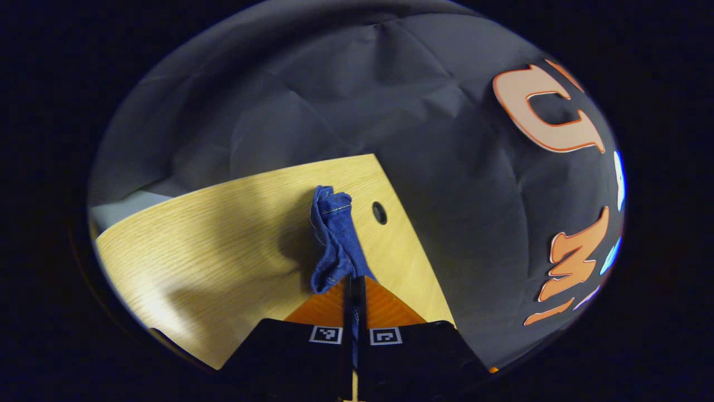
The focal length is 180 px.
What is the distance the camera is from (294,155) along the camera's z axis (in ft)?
1.84

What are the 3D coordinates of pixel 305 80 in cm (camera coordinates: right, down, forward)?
(-14.1, -40.3, 37.5)

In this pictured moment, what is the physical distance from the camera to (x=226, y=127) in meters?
0.43

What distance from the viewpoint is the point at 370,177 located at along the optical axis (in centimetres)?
47.4

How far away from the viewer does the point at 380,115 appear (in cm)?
45.7

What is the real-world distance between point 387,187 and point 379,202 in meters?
0.10

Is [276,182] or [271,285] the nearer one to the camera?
[271,285]

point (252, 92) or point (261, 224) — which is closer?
point (261, 224)

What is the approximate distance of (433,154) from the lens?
17.45 inches

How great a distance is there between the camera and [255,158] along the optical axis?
0.55 meters

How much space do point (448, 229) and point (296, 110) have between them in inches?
24.61

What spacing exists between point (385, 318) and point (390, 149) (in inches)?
19.99

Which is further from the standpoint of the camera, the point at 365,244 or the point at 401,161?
the point at 401,161

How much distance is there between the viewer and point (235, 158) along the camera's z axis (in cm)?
53.9

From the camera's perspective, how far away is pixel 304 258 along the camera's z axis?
21.9 cm

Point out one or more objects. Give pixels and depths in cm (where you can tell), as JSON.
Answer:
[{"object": "booth", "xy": [312, 100], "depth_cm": 43.5}, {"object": "blue denim jeans", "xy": [333, 237]}, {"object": "desktop", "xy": [379, 213], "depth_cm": 43.7}, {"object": "light wooden desk", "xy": [223, 240], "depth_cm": 14.4}]

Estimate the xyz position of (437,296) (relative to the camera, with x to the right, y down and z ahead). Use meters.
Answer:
(0.322, 0.412, 0.568)

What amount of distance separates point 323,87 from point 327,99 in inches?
1.70
